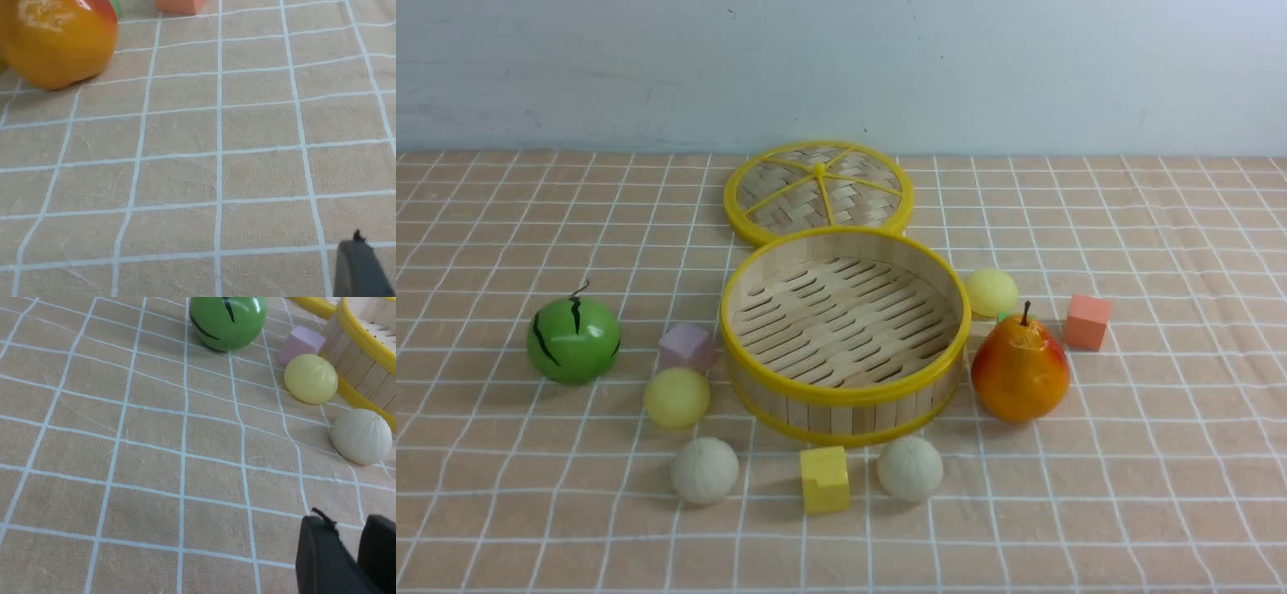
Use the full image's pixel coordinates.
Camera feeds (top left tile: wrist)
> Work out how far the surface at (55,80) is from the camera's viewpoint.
0.376 m.
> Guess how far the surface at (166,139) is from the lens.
0.338 m.
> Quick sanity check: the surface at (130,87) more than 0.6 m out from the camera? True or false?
False.
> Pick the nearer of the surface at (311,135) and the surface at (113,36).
The surface at (311,135).
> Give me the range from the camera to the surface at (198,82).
0.376 m.
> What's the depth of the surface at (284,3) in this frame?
0.438 m.
